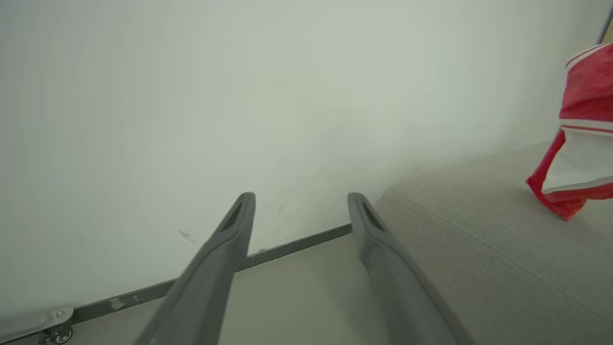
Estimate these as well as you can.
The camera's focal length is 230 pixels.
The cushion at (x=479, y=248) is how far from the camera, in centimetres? 36.6 cm
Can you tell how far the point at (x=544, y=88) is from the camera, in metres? 1.052 m
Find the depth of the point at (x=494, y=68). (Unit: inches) 33.4 in
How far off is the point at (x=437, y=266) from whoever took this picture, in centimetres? 41.3 cm
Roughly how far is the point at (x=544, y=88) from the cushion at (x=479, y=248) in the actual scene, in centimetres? 124.6 cm
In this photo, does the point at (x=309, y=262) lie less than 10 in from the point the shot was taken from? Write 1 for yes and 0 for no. 0
